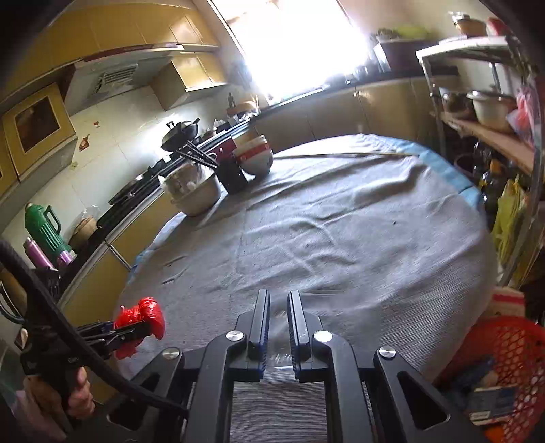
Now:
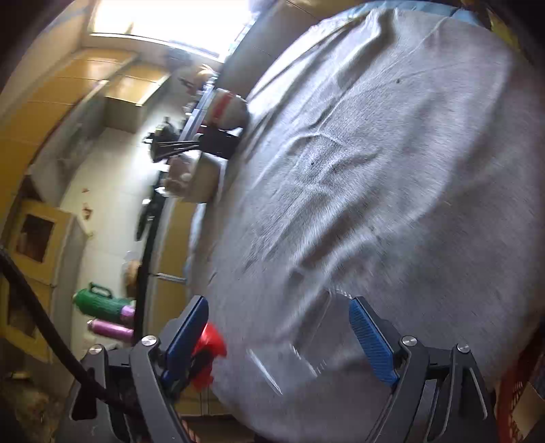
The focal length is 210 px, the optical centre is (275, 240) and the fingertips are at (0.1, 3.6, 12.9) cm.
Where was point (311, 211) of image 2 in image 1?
[291, 276]
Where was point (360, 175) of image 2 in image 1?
[338, 270]
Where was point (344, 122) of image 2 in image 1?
[344, 230]
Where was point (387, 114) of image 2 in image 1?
[375, 241]
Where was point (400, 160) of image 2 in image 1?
[367, 273]
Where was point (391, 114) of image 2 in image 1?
[377, 242]
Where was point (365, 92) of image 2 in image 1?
[369, 218]
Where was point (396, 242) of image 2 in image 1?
[343, 317]
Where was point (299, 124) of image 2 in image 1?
[310, 210]
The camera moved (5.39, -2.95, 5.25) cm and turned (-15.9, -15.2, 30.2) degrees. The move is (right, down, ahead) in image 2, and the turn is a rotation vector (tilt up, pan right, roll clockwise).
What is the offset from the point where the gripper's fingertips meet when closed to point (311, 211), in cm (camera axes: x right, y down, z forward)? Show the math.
Match in image 1: (291, 276)
Lens distortion: small
With the camera's turn undone = (291, 276) rotated by (15.9, 15.2, -30.2) degrees = (349, 191)
Shift in x = 349 - 311 = 38 px
Pixels from centre = 349 - 275 = 74 px
Depth = (focal length * move right - pixels from centre * move ahead) / shift = (210 * 5.39 - 74 * 5.25) / 38 = (1131.9 - 388.5) / 38 = 743.4 / 38 = 19.6 cm
Right of the camera = (x - centre x) * depth / focal length = (311 - 275) * 19.6 / 210 = 3.4 cm
Down from the camera = (y - centre y) * depth / focal length = (211 - 240) * 19.6 / 210 = -2.7 cm
From the fingertips = (right, down, depth) - fingertips = (3.4, -2.7, 19.6) - (0.1, 3.6, 12.9) = (3.3, -6.3, 6.7) cm
If I closed now, would that point be between the fingertips? no
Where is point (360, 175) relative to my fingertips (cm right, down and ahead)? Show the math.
Match in image 1: (338, 270)
Lens distortion: too large to triangulate
Estimated depth ~ 14.9 cm
Right of the camera ~ 6.6 cm
Down from the camera ~ -5.1 cm
From the fingertips = (right, down, depth) - fingertips = (6.6, -5.1, 14.9) - (0.1, 3.6, 12.9) = (6.5, -8.7, 2.0) cm
If I closed now, would that point be between the fingertips? no
